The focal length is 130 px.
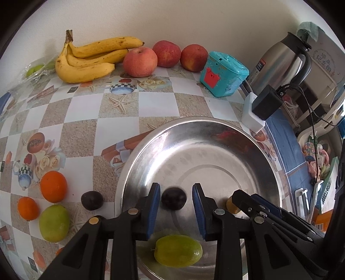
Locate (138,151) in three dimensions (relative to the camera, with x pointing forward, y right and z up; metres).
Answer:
(0.138, -0.039, 0.001)

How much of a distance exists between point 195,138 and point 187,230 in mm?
126

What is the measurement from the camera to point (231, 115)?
0.253m

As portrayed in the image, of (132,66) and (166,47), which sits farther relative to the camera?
(166,47)

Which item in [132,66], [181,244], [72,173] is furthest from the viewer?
[132,66]

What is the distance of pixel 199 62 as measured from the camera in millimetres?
270

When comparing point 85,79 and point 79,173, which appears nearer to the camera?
point 79,173

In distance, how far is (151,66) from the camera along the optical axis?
219mm

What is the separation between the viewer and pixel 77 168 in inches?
5.55

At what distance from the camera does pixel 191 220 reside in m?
0.150

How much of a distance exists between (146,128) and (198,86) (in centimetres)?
16.8

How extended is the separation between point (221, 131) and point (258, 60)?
44.2 cm

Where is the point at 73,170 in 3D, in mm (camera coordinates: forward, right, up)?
(139, -135, -24)

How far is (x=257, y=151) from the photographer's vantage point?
18.7 centimetres

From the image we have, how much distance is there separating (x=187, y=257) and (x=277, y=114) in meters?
0.464

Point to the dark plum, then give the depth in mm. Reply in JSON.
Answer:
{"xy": [173, 198], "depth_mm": 137}

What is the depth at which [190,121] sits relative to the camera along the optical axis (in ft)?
0.565

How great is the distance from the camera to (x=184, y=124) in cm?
16.9
